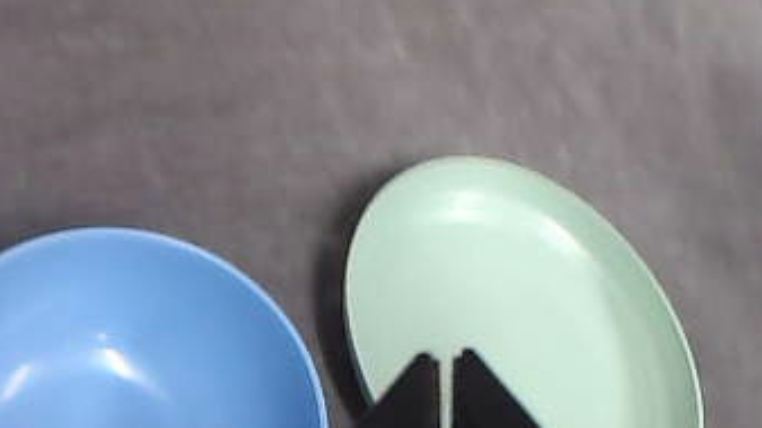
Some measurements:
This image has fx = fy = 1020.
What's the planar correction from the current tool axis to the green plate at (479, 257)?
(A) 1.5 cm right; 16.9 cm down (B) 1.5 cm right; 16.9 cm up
A

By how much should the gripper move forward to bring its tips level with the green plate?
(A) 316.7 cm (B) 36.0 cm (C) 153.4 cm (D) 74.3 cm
B

